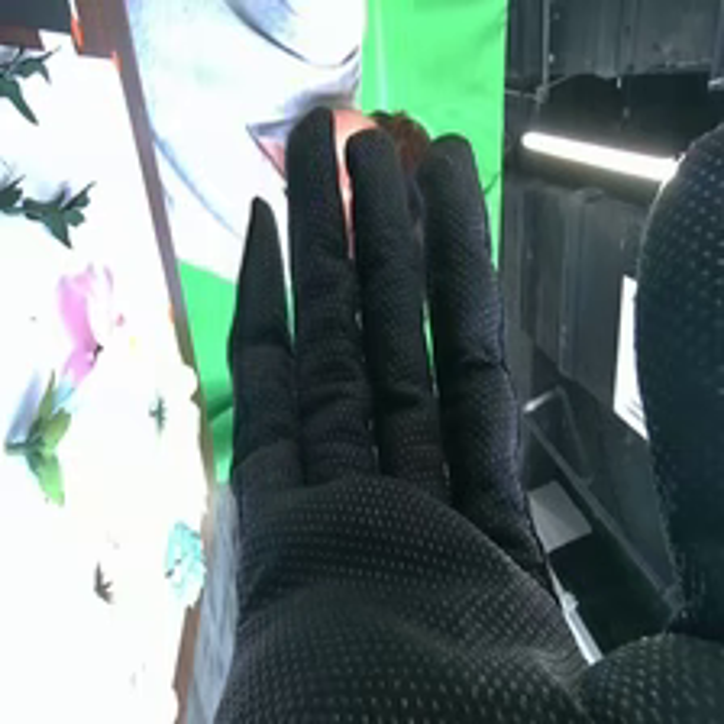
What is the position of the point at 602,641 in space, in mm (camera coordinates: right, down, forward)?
(1741, 1165, 2654)

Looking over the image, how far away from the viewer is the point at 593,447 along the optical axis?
8.336 ft

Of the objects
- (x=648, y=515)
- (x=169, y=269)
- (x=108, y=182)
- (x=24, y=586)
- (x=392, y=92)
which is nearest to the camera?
(x=24, y=586)

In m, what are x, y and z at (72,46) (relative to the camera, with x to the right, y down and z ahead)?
(-0.233, -0.140, 0.289)

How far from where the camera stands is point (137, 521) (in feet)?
0.98

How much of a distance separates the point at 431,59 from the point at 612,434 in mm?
1974

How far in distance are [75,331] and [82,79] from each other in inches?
5.19

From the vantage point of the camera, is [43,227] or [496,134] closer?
[43,227]

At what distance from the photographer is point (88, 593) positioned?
234mm

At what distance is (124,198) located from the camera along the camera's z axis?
0.34 meters

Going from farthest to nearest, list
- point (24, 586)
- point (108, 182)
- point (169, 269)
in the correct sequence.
point (169, 269), point (108, 182), point (24, 586)

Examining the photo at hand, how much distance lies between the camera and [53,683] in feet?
0.66

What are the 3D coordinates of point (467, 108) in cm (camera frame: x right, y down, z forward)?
(37.6, -52.4, 134.9)

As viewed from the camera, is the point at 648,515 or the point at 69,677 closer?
the point at 69,677

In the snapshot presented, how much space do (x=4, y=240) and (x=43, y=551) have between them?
100 mm

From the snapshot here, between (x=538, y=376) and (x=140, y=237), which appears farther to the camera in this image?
(x=538, y=376)

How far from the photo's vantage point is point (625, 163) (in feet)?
5.63

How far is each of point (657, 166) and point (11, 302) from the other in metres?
2.08

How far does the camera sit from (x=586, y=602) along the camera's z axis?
110.30 inches

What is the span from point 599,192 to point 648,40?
45.6 cm

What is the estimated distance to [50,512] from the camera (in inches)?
8.28

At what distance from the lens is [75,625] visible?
0.724ft

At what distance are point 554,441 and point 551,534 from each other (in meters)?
0.52
